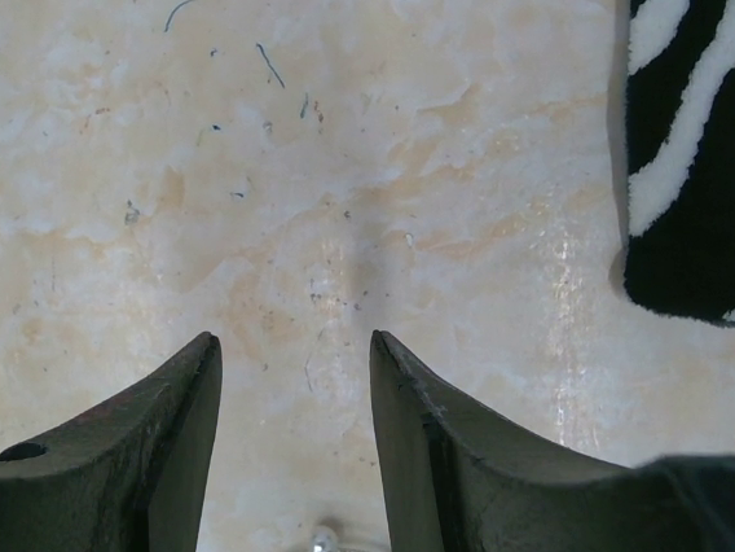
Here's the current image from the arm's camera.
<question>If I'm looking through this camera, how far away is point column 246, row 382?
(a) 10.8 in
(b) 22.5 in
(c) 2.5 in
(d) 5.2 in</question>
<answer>a</answer>
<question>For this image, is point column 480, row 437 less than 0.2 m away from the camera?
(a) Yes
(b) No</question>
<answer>a</answer>
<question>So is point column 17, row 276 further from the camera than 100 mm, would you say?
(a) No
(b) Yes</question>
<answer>b</answer>
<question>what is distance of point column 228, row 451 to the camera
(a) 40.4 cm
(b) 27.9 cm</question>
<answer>b</answer>
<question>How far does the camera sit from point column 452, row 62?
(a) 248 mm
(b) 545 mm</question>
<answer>a</answer>
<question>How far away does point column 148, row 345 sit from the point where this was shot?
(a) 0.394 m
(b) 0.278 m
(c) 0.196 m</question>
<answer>b</answer>
